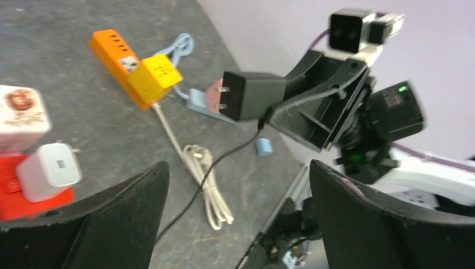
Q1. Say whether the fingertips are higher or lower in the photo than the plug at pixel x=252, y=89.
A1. lower

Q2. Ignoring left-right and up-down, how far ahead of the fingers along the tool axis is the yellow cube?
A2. 25.6 centimeters

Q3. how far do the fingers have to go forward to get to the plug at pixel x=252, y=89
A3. 5.9 centimeters

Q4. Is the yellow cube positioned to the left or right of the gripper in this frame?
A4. left

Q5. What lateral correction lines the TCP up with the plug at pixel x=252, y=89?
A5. 1.1 centimeters to the right

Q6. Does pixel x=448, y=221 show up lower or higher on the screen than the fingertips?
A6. lower

